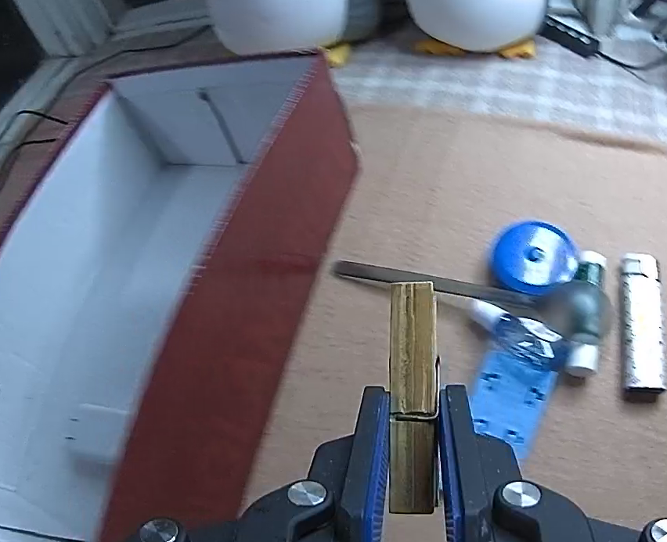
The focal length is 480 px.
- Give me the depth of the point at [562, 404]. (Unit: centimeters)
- 21.8 cm.
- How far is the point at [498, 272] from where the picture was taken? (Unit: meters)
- 0.254 m.
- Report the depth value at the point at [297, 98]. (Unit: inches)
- 9.3 in.
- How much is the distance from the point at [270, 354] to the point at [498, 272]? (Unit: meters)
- 0.131 m.
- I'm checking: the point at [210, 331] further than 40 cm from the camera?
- No.
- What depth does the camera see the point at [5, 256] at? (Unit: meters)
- 0.266 m.
